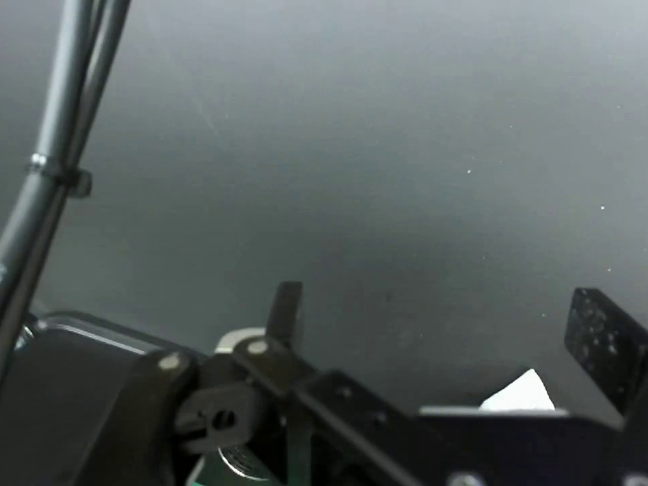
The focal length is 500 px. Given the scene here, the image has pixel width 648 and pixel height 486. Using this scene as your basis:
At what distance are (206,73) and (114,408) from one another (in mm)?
435

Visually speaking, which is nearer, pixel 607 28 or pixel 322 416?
pixel 322 416

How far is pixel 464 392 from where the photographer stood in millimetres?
512

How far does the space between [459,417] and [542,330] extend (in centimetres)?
42.5

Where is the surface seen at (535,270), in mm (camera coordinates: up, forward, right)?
(-26, 459, 200)

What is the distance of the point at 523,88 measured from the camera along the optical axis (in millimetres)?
416

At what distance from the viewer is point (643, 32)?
384 millimetres

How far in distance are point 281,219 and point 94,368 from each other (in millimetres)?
290

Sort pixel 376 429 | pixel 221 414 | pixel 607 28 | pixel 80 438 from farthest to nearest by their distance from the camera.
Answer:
pixel 80 438 > pixel 607 28 > pixel 221 414 > pixel 376 429

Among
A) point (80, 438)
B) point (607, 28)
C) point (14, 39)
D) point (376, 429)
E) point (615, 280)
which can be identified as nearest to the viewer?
point (376, 429)

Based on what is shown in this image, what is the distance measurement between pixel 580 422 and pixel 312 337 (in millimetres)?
454

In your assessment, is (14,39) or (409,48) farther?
(14,39)

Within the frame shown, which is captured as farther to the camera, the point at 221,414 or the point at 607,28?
the point at 607,28

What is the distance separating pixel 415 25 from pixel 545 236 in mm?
221

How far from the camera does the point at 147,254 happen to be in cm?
55.7

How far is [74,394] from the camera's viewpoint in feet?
1.896

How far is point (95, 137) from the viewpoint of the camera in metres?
0.527

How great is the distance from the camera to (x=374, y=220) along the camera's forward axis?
0.482 meters

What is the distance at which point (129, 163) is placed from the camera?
20.77 inches

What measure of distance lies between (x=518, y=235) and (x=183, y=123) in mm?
343

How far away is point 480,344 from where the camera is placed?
1.616 feet

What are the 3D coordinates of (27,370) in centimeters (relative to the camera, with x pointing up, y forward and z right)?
(-15.0, 59.5, -34.6)

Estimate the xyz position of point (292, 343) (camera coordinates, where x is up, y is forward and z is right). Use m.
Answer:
(-0.026, 0.129, -0.008)
